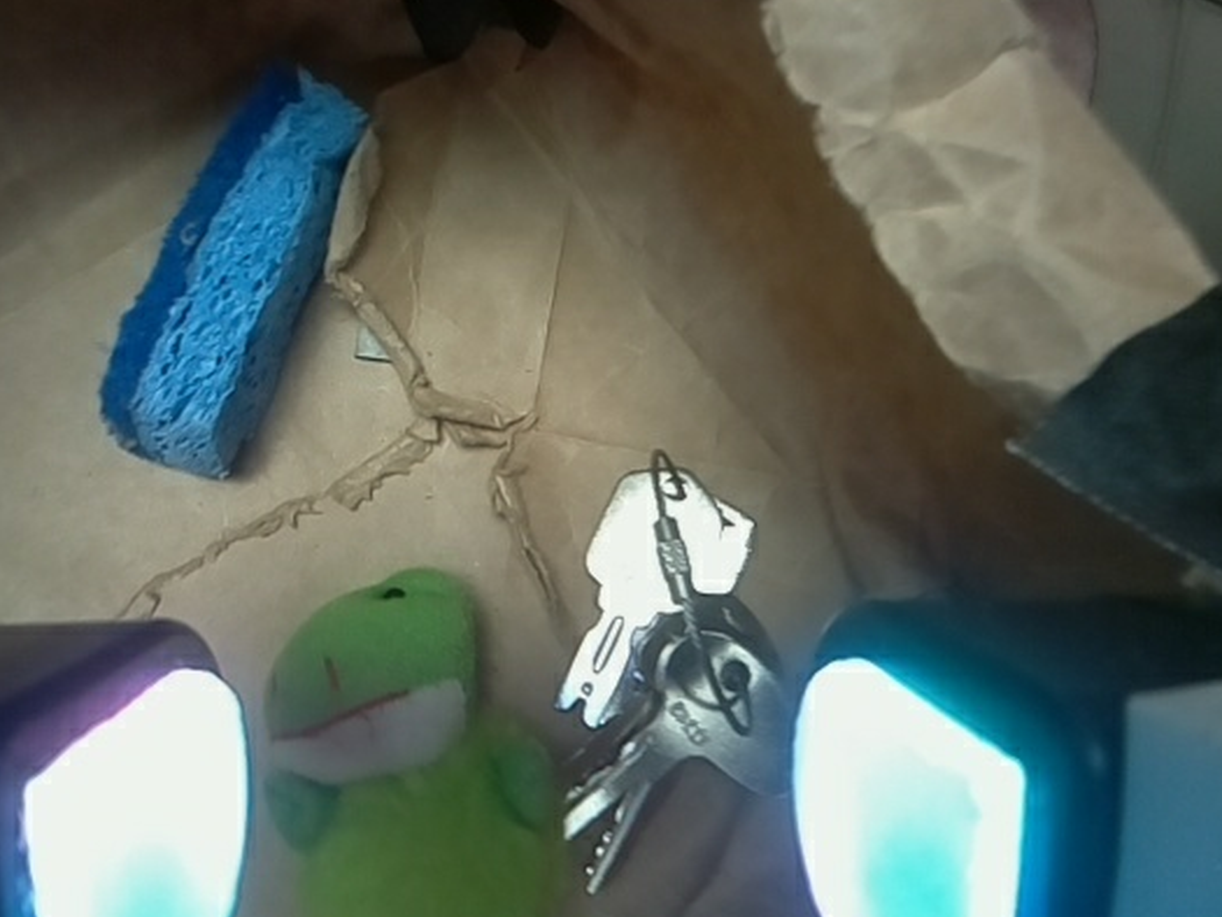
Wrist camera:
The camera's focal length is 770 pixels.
[request] How wide do my fingers need to spread to hold the blue sponge near x=229, y=278, in centimetres?
[reply] 2.9 centimeters.
[request] Estimate the distance from the camera to the silver keys near x=669, y=648. In centimetres, please.
[reply] 14.8 centimeters.
[request] Report the longest visible dimension of the blue sponge near x=229, y=278. In centimetres, please.
[reply] 7.3 centimeters.
[request] Can you tell how far the green plush toy near x=406, y=766 is from the camera, in centimetres?
[reply] 11.4 centimeters.
